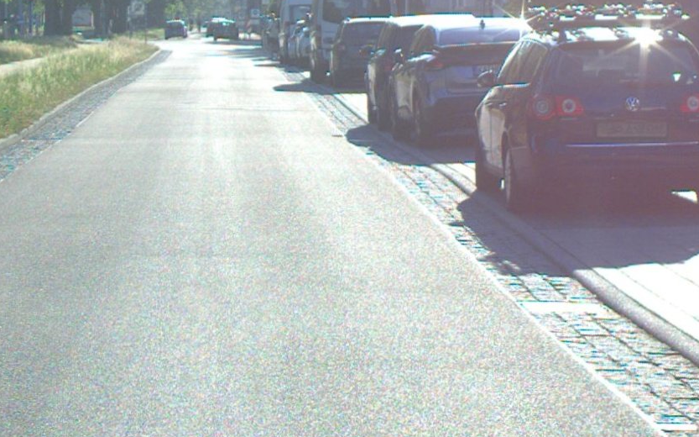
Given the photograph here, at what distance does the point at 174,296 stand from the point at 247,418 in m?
5.21

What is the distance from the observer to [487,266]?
19.0m

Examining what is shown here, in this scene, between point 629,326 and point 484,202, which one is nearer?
point 629,326

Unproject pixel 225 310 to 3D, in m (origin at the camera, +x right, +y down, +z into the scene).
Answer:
(-0.69, 0.51, 15.93)

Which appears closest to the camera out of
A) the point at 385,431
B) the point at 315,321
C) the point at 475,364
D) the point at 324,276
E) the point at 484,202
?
the point at 385,431

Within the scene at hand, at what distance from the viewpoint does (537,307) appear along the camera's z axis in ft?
54.8

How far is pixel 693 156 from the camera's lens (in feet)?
73.1

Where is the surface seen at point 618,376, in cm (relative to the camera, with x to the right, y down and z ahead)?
(123, 72, 1331)

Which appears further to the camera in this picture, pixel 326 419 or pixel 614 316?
pixel 614 316

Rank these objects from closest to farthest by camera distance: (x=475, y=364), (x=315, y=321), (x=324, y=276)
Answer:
(x=475, y=364), (x=315, y=321), (x=324, y=276)

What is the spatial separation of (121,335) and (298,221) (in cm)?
770

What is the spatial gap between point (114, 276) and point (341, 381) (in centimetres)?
524

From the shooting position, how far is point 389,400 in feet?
39.6

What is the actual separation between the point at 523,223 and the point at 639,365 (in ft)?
29.4

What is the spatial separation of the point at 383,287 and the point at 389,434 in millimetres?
6352

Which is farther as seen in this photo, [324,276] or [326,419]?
[324,276]

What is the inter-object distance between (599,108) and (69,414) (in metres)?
11.2

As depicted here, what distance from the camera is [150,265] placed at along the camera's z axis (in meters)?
18.4

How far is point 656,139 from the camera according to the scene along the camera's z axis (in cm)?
2225

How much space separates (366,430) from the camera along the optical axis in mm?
11222

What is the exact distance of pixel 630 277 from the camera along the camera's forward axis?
59.2ft

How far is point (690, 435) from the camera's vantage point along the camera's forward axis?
11236 mm

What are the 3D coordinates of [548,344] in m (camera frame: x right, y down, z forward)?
(1.00, 0.63, 14.62)
